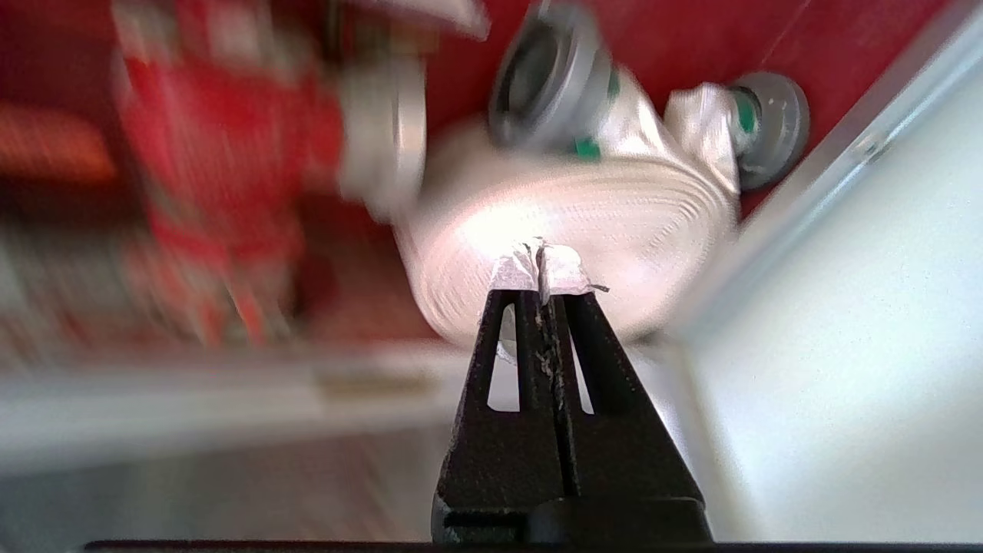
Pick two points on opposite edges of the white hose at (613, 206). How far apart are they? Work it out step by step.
Real size ≈ 27.3 cm
Endpoints: (404, 216), (735, 201)
Size in pixels = √((735 − 404)² + (216 − 201)²) = 331 px
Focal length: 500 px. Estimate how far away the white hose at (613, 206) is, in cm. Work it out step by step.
Depth = focal length × real size / size in pixels = 500 × 27.3 / 331 = 41.2 cm
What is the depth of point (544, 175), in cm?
34.2
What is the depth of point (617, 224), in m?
0.391
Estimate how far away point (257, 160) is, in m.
0.252
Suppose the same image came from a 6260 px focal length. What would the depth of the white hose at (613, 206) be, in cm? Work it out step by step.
Depth = focal length × real size / size in pixels = 6260 × 27.3 / 331 = 516.3 cm
